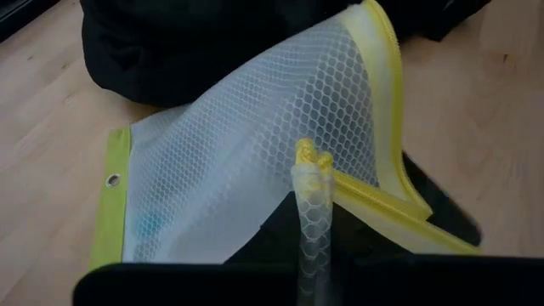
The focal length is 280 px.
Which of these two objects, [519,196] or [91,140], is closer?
[519,196]

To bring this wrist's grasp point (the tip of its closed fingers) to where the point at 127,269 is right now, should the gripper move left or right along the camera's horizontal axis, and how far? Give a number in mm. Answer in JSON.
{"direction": "left", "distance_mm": 28}

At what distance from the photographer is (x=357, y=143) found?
148 mm

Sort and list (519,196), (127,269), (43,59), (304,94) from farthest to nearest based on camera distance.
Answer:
1. (43,59)
2. (519,196)
3. (304,94)
4. (127,269)

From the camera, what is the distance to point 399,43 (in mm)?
278

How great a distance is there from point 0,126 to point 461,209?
45.0 centimetres

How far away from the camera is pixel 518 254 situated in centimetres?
16.3

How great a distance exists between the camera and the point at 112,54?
253 millimetres

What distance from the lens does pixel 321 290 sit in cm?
7.9

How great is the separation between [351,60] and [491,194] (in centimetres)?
14.0

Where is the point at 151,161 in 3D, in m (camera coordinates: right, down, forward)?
(-0.102, 0.005, 0.229)

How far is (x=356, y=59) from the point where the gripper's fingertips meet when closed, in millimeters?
77

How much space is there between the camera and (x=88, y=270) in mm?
198

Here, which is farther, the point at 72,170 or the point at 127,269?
the point at 72,170

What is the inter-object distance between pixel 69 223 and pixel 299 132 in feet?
0.68

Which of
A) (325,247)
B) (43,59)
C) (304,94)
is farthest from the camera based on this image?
(43,59)

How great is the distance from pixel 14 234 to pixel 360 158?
278 mm

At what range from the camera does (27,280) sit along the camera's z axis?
0.657 feet

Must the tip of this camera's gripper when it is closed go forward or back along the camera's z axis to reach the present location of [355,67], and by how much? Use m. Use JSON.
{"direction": "forward", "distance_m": 0.026}

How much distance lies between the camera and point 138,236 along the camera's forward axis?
0.674 ft

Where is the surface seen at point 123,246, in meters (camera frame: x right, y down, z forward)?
(-0.113, 0.068, 0.204)

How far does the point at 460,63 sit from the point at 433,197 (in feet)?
0.48

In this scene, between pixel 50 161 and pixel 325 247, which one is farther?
pixel 50 161

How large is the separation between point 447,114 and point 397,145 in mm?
112

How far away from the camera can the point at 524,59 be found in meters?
0.24

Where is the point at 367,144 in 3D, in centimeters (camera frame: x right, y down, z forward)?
(5.1, -0.6, 14.9)

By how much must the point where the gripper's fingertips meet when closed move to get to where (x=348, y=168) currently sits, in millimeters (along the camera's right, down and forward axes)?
(31, -12, 43)
